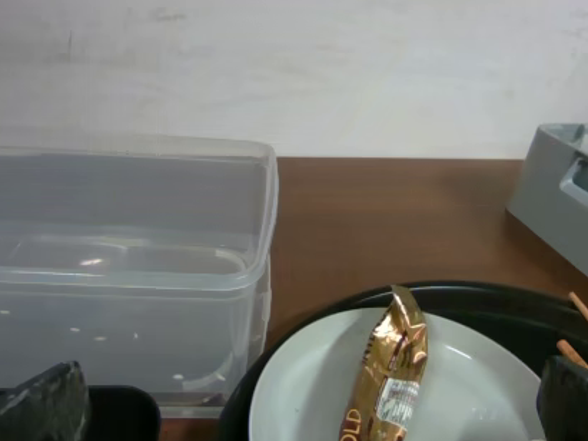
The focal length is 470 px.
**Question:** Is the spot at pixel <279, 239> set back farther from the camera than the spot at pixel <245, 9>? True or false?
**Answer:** false

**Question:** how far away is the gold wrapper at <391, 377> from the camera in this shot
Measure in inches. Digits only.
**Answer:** 10.9

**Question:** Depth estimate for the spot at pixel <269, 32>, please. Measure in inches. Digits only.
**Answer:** 21.9

